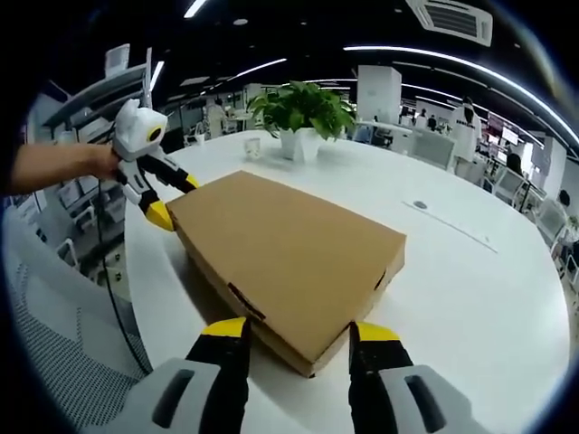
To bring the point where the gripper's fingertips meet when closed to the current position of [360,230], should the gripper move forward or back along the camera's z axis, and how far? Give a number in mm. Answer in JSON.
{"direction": "forward", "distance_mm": 37}

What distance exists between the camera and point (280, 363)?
0.527ft

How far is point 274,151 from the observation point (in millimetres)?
813

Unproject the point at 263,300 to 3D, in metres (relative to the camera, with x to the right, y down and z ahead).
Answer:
(-0.021, 0.043, 0.112)

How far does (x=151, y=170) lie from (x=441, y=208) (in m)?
0.654

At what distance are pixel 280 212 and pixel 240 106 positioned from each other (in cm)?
691.6

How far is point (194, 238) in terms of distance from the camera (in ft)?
0.539

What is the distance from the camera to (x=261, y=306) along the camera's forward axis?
10.9 centimetres

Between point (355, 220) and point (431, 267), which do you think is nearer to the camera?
point (355, 220)

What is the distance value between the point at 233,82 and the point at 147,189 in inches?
280.53

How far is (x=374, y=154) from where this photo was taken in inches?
32.36

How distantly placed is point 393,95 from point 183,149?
16.919 feet

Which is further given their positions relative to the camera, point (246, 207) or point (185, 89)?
point (185, 89)

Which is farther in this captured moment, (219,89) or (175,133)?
(219,89)

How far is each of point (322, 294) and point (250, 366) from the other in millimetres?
124

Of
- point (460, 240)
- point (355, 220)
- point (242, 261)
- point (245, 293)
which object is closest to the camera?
point (245, 293)

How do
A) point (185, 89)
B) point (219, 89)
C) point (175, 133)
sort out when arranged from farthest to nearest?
1. point (219, 89)
2. point (185, 89)
3. point (175, 133)

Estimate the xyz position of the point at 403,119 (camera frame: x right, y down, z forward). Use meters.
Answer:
(2.949, -3.113, 4.032)

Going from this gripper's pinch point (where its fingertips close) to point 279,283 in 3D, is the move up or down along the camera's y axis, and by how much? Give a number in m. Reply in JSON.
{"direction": "up", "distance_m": 0.021}

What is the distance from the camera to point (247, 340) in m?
0.089

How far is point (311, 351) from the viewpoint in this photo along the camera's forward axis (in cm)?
8.6

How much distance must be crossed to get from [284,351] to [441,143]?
75.35 inches

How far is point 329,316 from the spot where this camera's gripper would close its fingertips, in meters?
0.027

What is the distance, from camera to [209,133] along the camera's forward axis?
4.343 meters

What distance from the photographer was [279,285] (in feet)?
0.399

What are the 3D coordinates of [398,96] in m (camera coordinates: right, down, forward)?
(2.790, -3.756, 3.746)

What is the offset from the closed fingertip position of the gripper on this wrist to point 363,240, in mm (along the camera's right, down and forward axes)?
(44, -48, 26)
